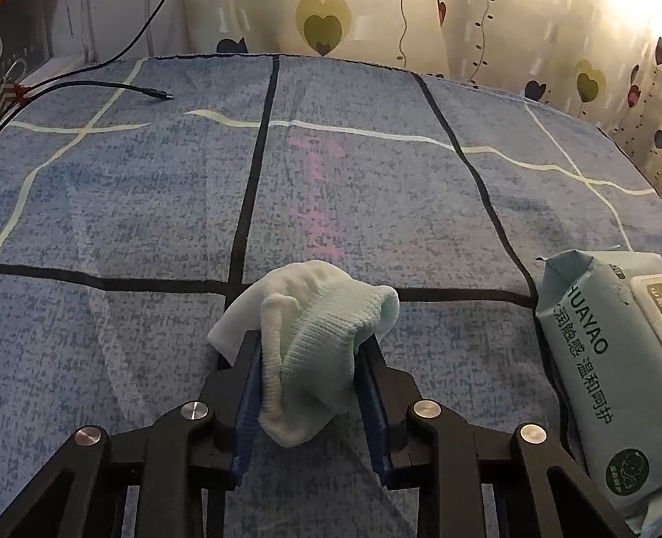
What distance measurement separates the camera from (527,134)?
33.3 centimetres

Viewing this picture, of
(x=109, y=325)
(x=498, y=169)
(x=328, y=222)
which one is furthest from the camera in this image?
(x=498, y=169)

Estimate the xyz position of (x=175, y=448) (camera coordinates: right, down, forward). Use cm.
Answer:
(-3.2, 3.9, 6.5)

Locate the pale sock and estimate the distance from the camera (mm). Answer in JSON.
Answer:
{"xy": [308, 356], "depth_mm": 101}

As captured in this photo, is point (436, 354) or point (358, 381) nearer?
point (358, 381)

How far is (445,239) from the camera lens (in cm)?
20.6

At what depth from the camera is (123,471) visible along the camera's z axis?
6.2cm

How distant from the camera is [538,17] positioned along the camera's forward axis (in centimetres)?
35.7

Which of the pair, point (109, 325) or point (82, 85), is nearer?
point (109, 325)

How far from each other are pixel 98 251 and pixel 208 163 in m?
0.092

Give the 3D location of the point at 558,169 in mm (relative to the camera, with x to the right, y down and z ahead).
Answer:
(232, -96, 298)

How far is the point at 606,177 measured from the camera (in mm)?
319

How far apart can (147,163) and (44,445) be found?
18.3cm

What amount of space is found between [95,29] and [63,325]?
1.664 ft

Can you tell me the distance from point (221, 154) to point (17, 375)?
0.185m

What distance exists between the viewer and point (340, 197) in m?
0.215

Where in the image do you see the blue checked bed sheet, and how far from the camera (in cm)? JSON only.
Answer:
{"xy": [75, 210], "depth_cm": 17.5}

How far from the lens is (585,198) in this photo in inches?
10.88

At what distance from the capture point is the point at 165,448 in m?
0.064
